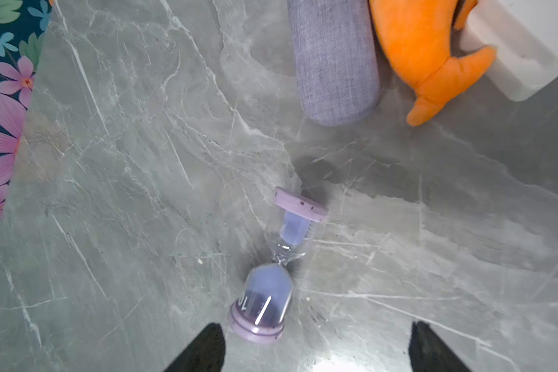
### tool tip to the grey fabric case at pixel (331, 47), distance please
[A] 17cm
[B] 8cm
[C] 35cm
A

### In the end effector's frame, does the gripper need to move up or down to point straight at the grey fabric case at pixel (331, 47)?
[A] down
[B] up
B

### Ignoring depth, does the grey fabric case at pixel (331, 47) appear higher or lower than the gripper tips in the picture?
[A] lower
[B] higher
B

